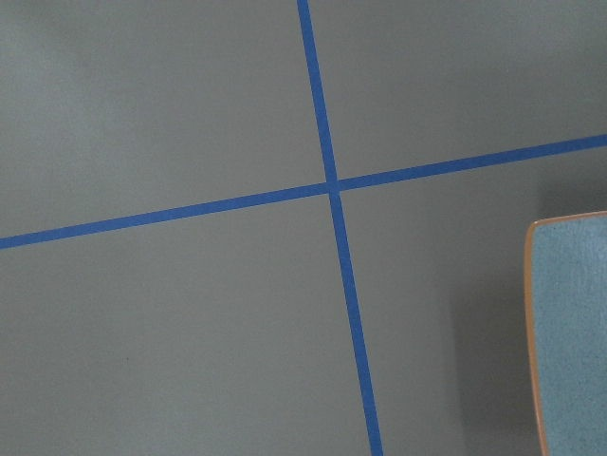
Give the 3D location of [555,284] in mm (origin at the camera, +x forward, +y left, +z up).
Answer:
(317, -181, -39)

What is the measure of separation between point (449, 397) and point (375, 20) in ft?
1.118

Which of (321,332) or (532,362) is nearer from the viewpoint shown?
(532,362)

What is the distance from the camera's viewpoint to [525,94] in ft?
1.267

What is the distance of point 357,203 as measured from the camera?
0.394 metres

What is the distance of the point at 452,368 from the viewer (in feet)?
1.236

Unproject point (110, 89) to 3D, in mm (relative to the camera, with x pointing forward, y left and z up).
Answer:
(421, 185, 134)

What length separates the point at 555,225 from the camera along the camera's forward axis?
1.024ft

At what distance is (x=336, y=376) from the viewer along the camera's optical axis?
1.264ft

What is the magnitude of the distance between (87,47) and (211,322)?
0.291 metres

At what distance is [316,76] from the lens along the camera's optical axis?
0.404 m

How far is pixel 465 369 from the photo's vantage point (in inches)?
14.80

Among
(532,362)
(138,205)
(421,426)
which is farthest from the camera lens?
(138,205)

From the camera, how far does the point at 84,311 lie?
410 mm

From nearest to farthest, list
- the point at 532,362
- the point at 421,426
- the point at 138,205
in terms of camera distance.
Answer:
the point at 532,362, the point at 421,426, the point at 138,205

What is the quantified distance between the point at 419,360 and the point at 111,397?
28.0cm

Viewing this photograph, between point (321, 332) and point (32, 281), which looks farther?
point (32, 281)

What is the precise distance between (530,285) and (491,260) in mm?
68

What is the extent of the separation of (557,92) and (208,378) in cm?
39.8

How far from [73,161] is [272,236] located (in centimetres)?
20.6

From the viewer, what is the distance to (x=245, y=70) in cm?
41.1

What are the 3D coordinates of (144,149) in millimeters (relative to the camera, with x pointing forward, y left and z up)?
(414, 149, 75)

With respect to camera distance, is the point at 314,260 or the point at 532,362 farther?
the point at 314,260
